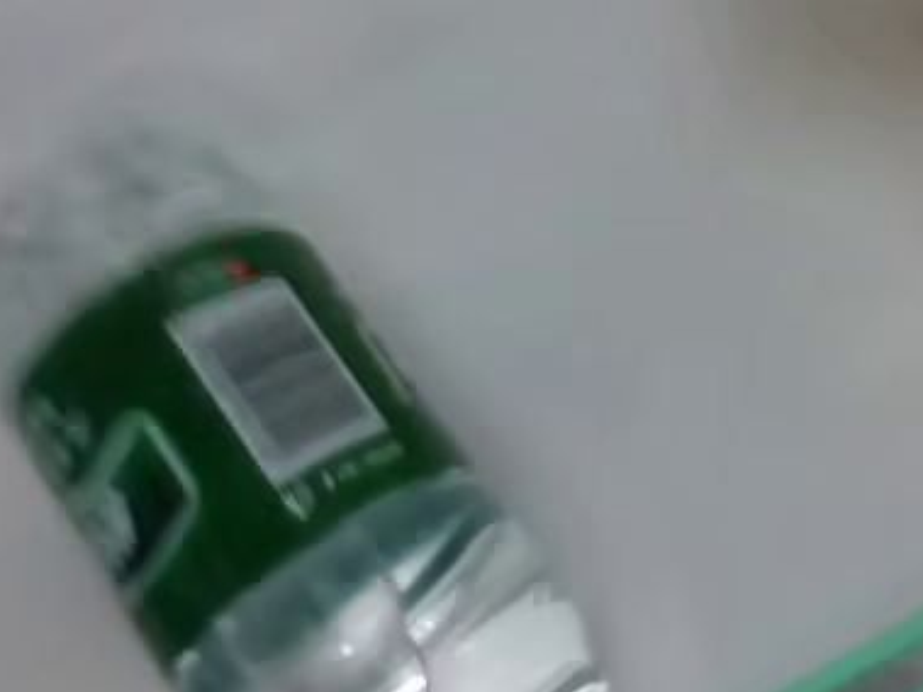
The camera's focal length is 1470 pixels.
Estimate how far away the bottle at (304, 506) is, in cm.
21.3
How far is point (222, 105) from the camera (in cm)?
29.7
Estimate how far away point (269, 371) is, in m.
0.221
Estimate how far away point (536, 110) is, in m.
0.291
